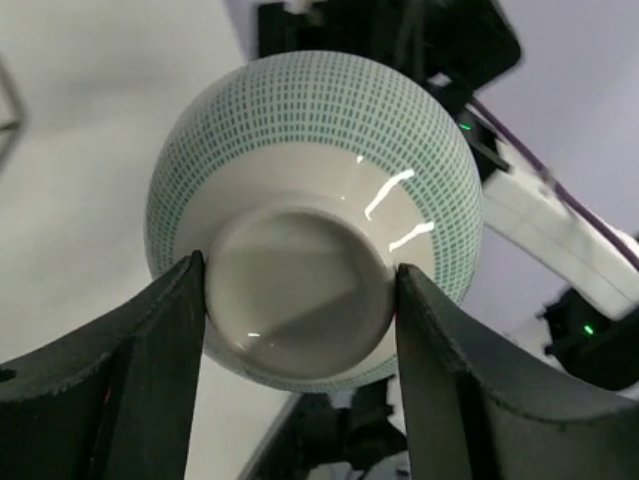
<question>Can you tell how much farther the camera is from pixel 327,422 than from pixel 412,144?
1) 13 inches
2) 22 inches
3) 7 inches
4) 4 inches</question>
<answer>2</answer>
<question>Determine the distance from the bowl at 315,141 to pixel 412,144. Report lengths in inches. A rough figure will do.</question>
<answer>1 inch</answer>
<question>So how far away from us is the bowl at 315,141 in this picture?
1) 3 inches
2) 24 inches
3) 6 inches
4) 12 inches</question>
<answer>3</answer>
<question>which of pixel 627,34 and pixel 143,315 does the camera see from farther away
1) pixel 143,315
2) pixel 627,34</question>
<answer>2</answer>
